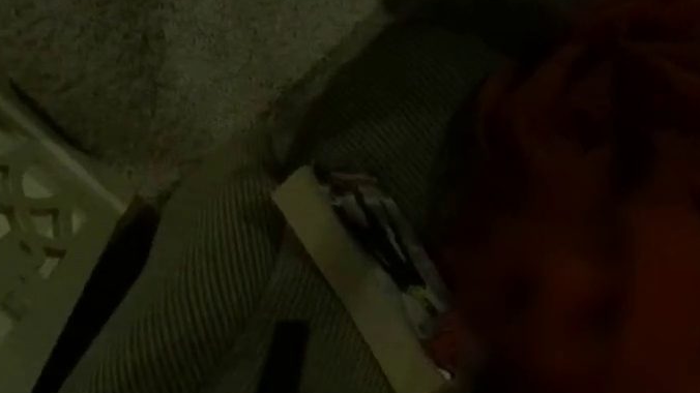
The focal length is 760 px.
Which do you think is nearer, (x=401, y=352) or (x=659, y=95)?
(x=401, y=352)

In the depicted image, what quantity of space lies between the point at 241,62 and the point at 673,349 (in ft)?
2.091

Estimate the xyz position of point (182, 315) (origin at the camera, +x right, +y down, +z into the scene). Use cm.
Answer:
(-10.5, 7.6, 47.8)

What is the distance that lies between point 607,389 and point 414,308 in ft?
0.477

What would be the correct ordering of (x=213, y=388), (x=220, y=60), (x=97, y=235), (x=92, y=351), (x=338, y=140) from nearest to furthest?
(x=213, y=388)
(x=92, y=351)
(x=338, y=140)
(x=97, y=235)
(x=220, y=60)

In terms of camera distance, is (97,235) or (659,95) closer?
(659,95)

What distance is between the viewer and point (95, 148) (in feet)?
3.175

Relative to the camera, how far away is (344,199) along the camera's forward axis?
531mm

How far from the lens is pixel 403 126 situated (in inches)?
23.61

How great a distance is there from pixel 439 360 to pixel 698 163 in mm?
297

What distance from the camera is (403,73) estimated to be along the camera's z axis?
1.988ft

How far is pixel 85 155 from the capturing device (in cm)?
94.5

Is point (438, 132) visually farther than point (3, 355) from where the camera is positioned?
Yes

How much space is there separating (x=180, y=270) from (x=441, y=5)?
0.961 ft

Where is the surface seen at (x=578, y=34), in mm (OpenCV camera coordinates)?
(168, -119, 565)

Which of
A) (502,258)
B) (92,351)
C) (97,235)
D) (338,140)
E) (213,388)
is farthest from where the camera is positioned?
(97,235)

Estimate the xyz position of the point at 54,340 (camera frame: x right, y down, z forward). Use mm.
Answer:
(-223, 110, 575)

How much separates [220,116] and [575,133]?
530 millimetres

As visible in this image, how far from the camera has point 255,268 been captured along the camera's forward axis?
51.7 cm

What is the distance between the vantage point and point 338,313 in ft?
1.629

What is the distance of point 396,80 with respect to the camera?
1.993ft

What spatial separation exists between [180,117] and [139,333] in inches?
21.09

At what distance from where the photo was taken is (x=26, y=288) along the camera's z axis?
60.6 cm
